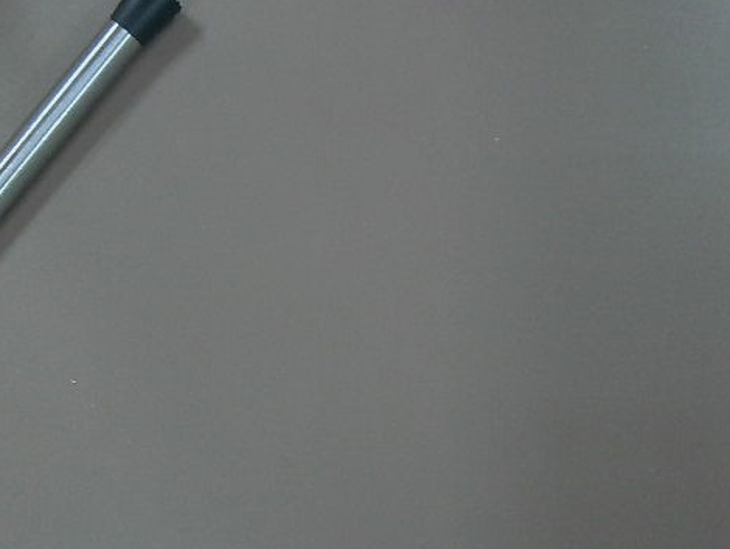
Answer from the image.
| the metal tube at x=44, y=139 observed depth | 429 millimeters |
| the surface at x=184, y=92 camera range | 450 millimeters |
| the surface at x=594, y=55 camera range | 454 millimeters |
| the surface at x=726, y=128 camera range | 449 millimeters |
| the surface at x=570, y=532 distance from viewpoint | 425 millimeters |
| distance from camera to the surface at x=452, y=277 | 439 millimeters |
| Euclidean the metal tube at x=44, y=139–the surface at x=594, y=55 | 342 millimeters |
| range to the surface at x=559, y=185 | 446 millimeters |
